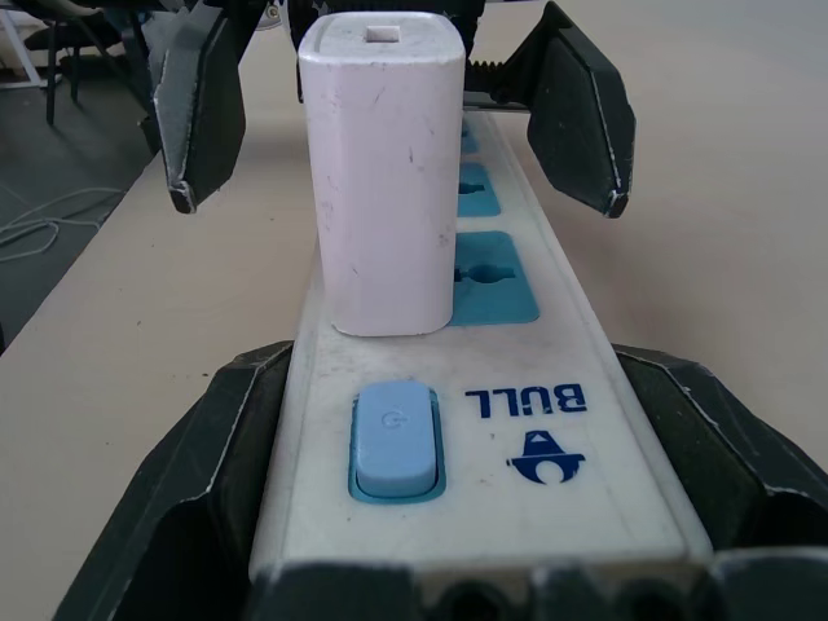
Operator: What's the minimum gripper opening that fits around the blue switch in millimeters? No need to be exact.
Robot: 11
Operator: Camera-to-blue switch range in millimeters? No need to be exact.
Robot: 69
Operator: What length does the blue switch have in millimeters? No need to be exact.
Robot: 17
